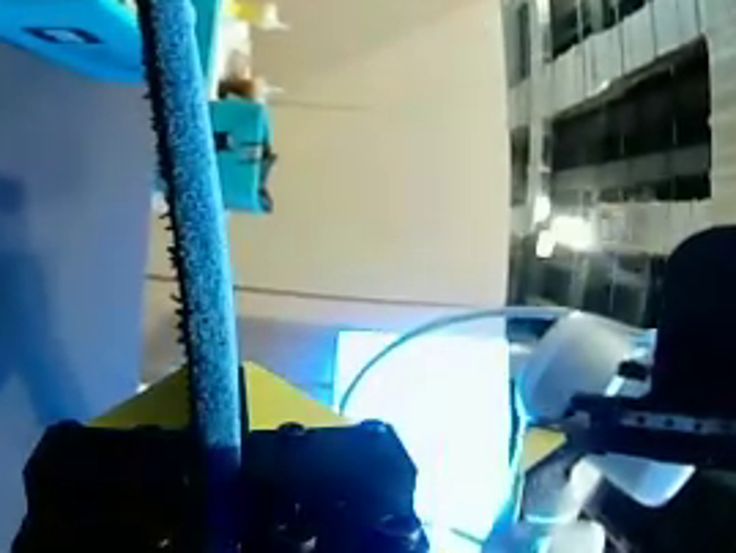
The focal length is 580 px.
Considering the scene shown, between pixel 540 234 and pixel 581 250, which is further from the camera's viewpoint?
pixel 540 234

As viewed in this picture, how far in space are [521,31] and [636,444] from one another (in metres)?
7.016

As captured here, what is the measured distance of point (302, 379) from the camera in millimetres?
2206

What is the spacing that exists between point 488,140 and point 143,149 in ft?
6.224

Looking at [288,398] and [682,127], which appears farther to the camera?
[682,127]

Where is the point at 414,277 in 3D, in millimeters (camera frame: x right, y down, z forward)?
(192, 10, 2390)

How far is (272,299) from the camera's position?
2340 millimetres

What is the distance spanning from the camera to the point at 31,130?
0.462 metres

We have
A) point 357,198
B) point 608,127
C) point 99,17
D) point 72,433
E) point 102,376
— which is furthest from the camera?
point 608,127

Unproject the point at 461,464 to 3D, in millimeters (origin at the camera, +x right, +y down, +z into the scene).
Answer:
(343, 654, 1933)

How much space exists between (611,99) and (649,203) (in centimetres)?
132.1

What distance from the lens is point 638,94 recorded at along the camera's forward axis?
5.195 metres

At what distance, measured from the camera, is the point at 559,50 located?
637.6 cm

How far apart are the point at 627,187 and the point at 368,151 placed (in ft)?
13.324

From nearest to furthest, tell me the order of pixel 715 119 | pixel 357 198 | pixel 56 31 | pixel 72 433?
pixel 72 433 < pixel 56 31 < pixel 357 198 < pixel 715 119

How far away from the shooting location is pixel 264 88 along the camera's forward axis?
5.725 feet

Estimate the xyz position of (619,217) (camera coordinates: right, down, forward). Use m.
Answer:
(2.576, -0.454, 5.489)

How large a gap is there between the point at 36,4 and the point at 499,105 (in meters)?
2.425

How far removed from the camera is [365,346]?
7.105 ft

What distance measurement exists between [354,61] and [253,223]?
0.846m

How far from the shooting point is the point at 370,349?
2.159 meters

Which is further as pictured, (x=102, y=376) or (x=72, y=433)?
(x=102, y=376)

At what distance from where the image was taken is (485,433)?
199.4 centimetres
